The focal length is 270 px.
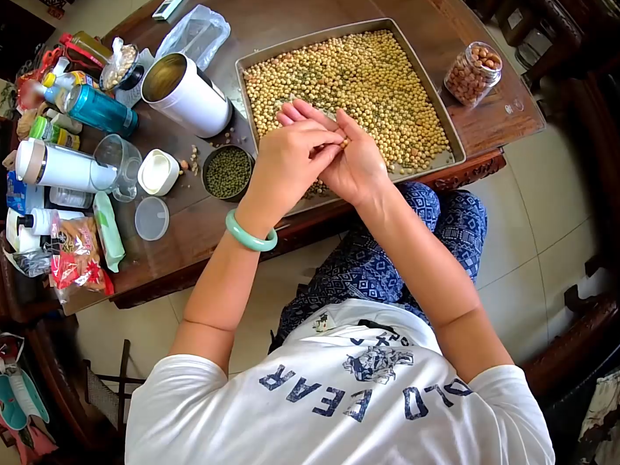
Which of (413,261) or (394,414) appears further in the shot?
(413,261)

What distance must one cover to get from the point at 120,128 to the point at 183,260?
0.958 feet

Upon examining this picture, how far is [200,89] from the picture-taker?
30.2 cm

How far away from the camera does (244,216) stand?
0.940 feet

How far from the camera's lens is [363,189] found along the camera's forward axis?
0.306 metres

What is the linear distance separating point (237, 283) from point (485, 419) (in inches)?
12.50

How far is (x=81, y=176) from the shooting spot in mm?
366

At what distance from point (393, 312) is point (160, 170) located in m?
0.470

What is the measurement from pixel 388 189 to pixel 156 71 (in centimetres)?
35.6

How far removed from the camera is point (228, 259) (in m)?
0.305

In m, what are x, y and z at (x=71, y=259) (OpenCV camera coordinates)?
(-0.450, 0.052, 0.354)

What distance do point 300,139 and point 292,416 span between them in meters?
0.260

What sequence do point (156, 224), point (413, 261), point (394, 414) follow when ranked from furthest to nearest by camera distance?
point (156, 224) > point (413, 261) > point (394, 414)

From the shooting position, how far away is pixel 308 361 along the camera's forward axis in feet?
0.891

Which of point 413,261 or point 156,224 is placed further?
point 156,224

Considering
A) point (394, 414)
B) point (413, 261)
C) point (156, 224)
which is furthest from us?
point (156, 224)

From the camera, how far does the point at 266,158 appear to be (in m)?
0.267

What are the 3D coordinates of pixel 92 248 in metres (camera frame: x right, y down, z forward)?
(-0.423, 0.031, 0.395)

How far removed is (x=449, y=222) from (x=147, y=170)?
1.866 feet

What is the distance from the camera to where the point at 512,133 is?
0.344m

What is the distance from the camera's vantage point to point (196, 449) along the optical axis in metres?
0.146

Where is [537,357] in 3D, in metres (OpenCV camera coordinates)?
(0.796, 0.437, 0.603)
